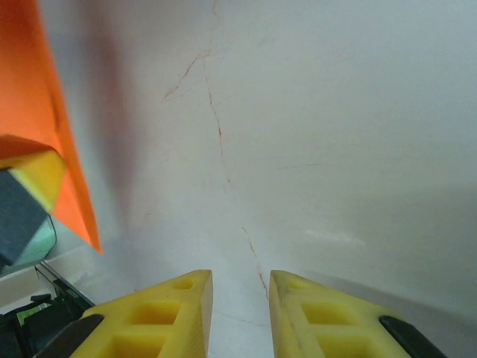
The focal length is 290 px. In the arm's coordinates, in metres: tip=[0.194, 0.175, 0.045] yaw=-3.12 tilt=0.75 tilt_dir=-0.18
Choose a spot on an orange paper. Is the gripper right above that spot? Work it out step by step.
Orange paper: pixel (34, 89)
Spot straight below the gripper: (301, 240)
Error right in the picture: about -0.172 m
Error up in the picture: about 0.056 m
Picture right, in the arm's axes = (cos(yaw), sin(yaw)) = (cos(-3.12), sin(-3.12)) = (-1.000, -0.022)
Picture up, in the arm's axes = (-sin(yaw), cos(yaw)) = (0.022, -1.000)
Move = error right * picture right + error up * picture up = -0.172 * (-1.000, -0.022) + 0.056 * (0.022, -1.000) = (0.173, -0.052) m
Target = tip + move = (0.194, 0.175) + (0.173, -0.052) = (0.367, 0.123) m
Length of the move = sqrt(0.173^2 + (-0.052)^2) = 0.181 m
Lined up (within 0.02 m)? 0.181 >= 0.02, so no
